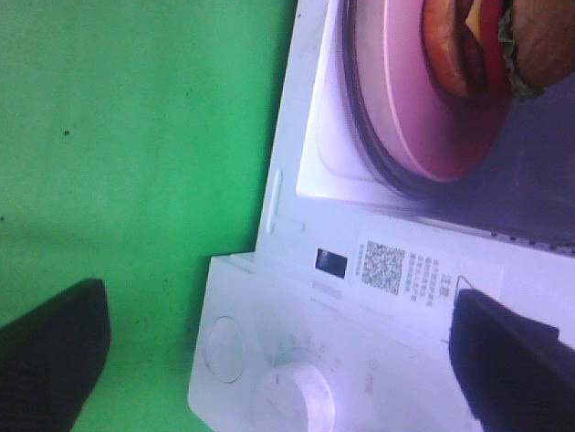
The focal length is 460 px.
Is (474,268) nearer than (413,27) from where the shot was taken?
Yes

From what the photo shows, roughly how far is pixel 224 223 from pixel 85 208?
86 mm

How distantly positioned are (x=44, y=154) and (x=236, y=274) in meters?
0.117

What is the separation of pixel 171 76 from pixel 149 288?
0.395 feet

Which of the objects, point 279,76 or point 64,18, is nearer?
point 64,18

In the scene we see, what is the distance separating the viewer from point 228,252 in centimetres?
29.7

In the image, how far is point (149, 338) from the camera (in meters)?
0.269

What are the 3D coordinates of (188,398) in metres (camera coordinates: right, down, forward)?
(-0.062, 0.114, 0.293)

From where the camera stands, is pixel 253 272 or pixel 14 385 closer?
pixel 14 385

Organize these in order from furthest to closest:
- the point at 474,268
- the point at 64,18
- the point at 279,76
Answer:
the point at 279,76
the point at 64,18
the point at 474,268

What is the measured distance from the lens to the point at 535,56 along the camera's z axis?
281 mm

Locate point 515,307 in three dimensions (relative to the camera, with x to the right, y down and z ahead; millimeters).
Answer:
(77, 31, 158)

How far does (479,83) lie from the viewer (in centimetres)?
32.4

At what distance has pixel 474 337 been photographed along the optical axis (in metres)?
0.110

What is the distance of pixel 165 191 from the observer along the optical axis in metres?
0.260

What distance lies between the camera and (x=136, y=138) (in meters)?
0.244

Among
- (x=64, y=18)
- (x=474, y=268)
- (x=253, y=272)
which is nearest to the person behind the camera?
(x=474, y=268)

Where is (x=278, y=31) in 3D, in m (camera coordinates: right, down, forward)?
(-0.006, -0.122, 0.298)

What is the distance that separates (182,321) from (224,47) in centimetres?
16.8

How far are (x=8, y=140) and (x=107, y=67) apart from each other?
0.059 m

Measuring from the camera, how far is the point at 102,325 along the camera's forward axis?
4.03 inches

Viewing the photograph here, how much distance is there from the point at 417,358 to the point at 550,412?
10.1cm

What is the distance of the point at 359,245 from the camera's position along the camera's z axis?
0.669 ft
